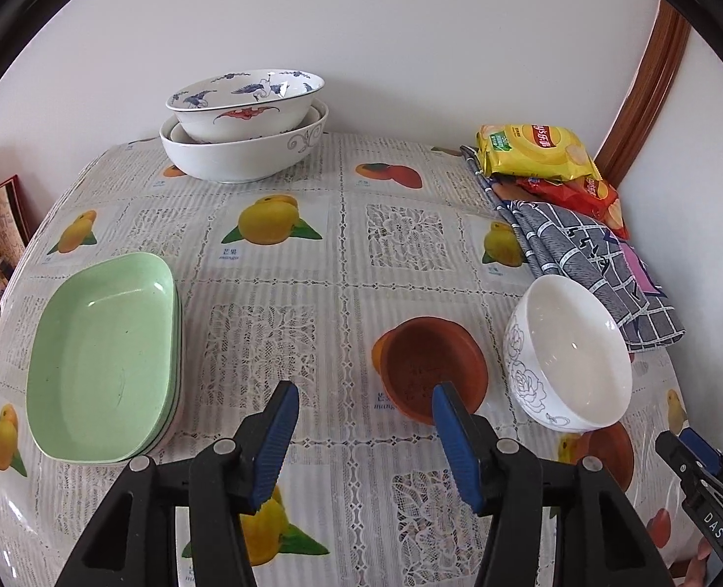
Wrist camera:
Prompt: Not the pixel distance, the real one: how far is the surface at (424, 493) from the surface at (457, 159)?
Response: ~44.6 centimetres.

Prompt: From the camera, how far is the surface at (457, 159)?
Response: ~42.7 centimetres.

Prompt: What's the distance from my viewpoint to the surface at (323, 502)?
Response: ~14.3 centimetres.

Prompt: From this vantage point, how far off is the surface at (186, 122)?
Response: ~23.0 centimetres.

Prompt: In terms of distance from the camera, does the surface at (165, 314) exceed the surface at (424, 493)? Write 1 for yes and 0 for no.
Response: 1

Prompt: How far away from the viewer does the surface at (388, 435) sit?
Response: ~17.4 centimetres.

Prompt: Find the distance between the surface at (186, 122) and the surface at (165, 314).
Response: ~19.7 centimetres.

Prompt: So how far away from us is the surface at (347, 428) in this picture?
Response: ~17.4 centimetres.

